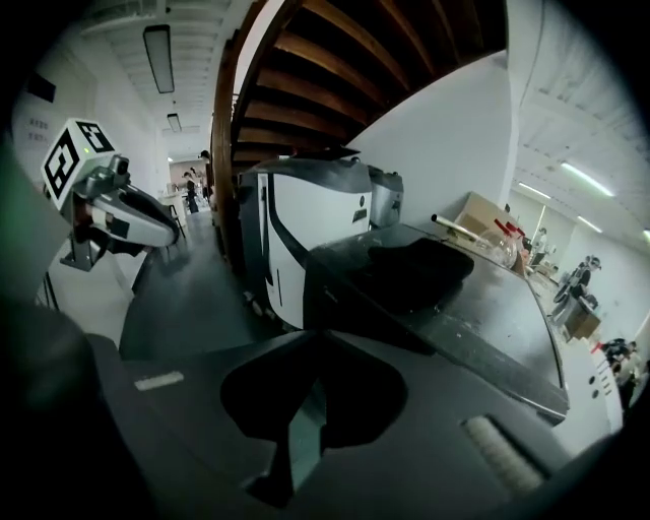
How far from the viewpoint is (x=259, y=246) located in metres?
0.759

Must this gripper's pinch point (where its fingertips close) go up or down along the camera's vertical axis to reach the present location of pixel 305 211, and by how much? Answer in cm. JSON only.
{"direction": "up", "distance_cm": 21.9}

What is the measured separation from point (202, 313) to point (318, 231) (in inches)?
51.12

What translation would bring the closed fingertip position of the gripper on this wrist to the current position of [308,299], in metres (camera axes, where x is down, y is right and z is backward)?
(0.056, -0.029, -0.278)

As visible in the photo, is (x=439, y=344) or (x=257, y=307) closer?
(x=439, y=344)

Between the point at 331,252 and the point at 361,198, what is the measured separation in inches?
15.96

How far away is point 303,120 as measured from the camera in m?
1.096

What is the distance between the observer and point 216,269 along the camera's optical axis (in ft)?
5.438

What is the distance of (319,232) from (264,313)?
0.858m

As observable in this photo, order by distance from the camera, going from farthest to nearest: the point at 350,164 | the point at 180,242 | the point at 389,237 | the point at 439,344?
1. the point at 180,242
2. the point at 350,164
3. the point at 389,237
4. the point at 439,344

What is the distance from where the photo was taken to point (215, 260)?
1.828 meters

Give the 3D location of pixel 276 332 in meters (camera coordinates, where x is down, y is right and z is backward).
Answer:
(0.552, -0.331, -1.021)

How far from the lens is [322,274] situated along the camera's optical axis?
0.312 m

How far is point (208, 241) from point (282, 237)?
249.6cm

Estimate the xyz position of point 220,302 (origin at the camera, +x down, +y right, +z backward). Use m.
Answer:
(0.421, -0.938, -1.237)

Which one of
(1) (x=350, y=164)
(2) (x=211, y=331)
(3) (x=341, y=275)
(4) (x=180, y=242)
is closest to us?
(3) (x=341, y=275)

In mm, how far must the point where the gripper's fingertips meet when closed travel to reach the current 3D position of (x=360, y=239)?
359

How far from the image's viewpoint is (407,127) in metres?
1.056

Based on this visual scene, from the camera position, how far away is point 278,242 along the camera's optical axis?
2.141 feet

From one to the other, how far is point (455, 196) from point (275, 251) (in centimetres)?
147.5

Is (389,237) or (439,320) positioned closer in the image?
(439,320)

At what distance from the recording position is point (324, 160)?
0.524m

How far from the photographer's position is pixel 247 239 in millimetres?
846

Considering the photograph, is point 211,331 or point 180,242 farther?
point 180,242

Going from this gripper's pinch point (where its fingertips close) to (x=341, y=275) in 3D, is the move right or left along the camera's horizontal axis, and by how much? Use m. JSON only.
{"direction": "right", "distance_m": 0.042}

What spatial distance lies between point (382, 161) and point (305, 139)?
33.45 inches

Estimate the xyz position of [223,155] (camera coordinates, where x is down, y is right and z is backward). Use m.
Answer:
(-0.877, -0.855, -1.054)
